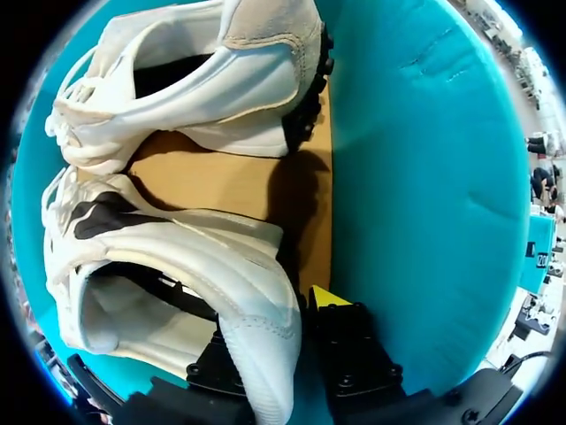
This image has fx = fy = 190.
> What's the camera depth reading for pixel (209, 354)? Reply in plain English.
The image puts pixel (209, 354) at a depth of 5.2 cm.
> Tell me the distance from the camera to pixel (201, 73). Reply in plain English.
The distance from the camera to pixel (201, 73) is 4.3 cm.
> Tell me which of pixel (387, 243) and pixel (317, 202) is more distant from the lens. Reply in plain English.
Of pixel (387, 243) and pixel (317, 202), the one farther from the camera is pixel (317, 202).
